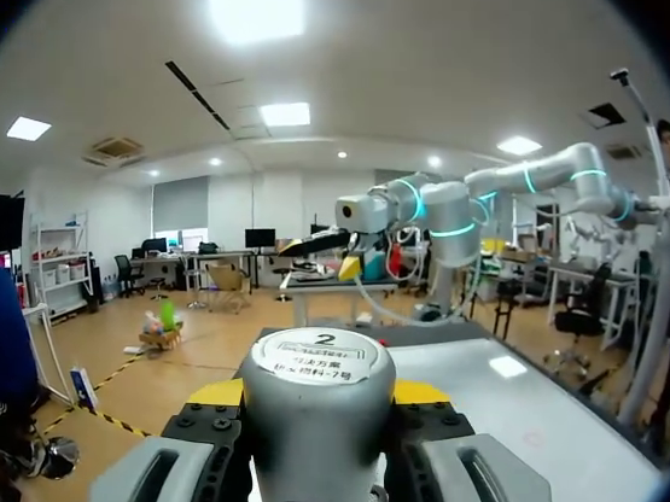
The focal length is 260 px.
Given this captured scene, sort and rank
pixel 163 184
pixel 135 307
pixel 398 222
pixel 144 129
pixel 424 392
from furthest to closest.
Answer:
pixel 163 184 → pixel 135 307 → pixel 144 129 → pixel 398 222 → pixel 424 392

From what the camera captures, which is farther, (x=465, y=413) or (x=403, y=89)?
(x=403, y=89)

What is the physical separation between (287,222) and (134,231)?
3528 mm

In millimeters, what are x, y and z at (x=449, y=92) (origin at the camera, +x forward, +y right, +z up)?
(2217, 1272, 1772)

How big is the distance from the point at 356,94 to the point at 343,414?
3.06m

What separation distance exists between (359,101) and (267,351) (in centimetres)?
320.2

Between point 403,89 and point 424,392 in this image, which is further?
point 403,89

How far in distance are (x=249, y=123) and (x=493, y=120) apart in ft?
10.84

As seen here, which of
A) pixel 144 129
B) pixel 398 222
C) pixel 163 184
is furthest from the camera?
pixel 163 184

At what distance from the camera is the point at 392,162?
4.76 metres

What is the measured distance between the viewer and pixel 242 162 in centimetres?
444.9

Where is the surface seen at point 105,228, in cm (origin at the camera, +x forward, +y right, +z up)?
(343.4, -438.9, 55.3)

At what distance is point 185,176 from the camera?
4757 mm

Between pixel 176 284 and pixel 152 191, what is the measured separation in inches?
98.01

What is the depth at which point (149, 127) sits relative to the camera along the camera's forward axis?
242.4cm

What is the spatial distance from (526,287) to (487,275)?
7.679 ft

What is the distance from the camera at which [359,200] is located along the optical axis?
448 millimetres

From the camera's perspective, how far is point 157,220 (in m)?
4.74

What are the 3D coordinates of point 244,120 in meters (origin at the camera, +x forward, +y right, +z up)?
(2.946, -1.176, 1.778)

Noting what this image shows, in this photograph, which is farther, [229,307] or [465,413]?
[229,307]

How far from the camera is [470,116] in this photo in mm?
2684

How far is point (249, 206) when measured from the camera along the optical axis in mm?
5033

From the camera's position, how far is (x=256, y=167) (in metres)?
4.86
